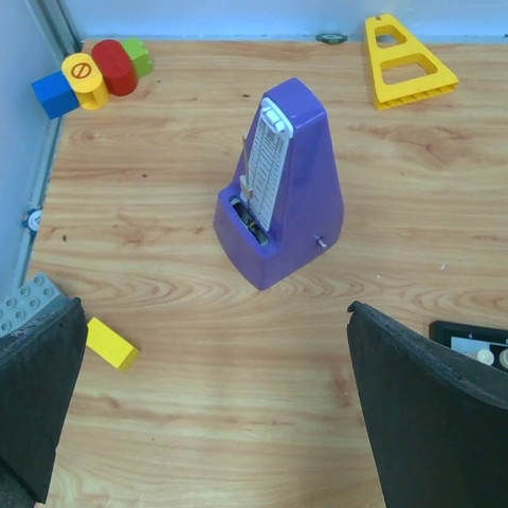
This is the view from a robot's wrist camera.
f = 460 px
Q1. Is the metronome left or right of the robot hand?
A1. Right, as far as I can tell.

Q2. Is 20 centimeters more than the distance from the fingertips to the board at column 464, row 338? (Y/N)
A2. N

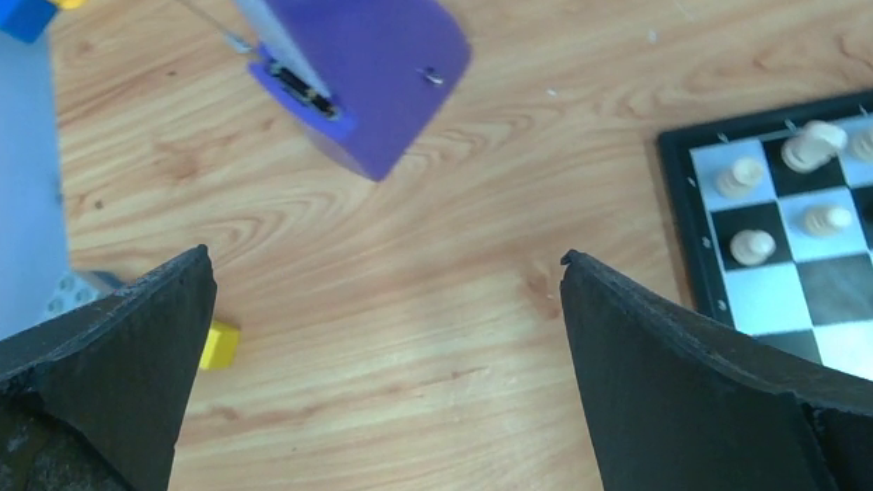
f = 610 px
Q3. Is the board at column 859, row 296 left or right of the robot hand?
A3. Right, as far as I can tell.

